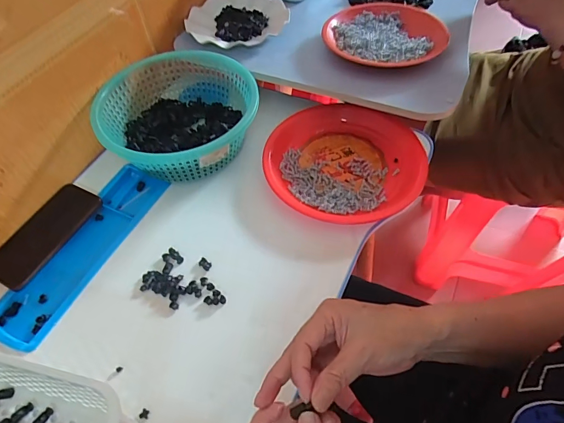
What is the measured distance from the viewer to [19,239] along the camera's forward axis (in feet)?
1.779

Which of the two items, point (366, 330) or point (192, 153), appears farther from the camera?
point (192, 153)

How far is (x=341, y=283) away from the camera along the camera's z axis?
479mm

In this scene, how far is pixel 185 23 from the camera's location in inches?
28.47

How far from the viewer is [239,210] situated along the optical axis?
554 mm

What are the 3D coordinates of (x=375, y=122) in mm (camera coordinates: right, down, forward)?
(150, -143, 624)

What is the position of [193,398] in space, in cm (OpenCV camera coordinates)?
(-9.6, 20.0, 41.2)

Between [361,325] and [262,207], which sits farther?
[262,207]

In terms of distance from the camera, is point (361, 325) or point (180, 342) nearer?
point (361, 325)

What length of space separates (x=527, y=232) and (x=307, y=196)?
44.36 inches

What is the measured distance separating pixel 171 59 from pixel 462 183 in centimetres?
61.0

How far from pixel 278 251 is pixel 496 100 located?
1.998 ft

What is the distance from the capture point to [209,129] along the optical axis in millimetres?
599

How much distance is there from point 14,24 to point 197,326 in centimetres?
43.9

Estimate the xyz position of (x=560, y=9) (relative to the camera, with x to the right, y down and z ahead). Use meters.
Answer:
(0.446, -0.324, 0.632)

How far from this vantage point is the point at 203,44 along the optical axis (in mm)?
657

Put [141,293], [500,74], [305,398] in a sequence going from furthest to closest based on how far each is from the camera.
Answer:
[500,74] → [141,293] → [305,398]

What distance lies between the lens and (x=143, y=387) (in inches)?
16.47

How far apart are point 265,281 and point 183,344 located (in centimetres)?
12.2

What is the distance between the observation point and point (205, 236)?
52.0cm

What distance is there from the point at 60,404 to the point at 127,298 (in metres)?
0.128

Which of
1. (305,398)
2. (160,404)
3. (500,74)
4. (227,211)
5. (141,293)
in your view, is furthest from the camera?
(500,74)

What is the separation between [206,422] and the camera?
1.304 ft
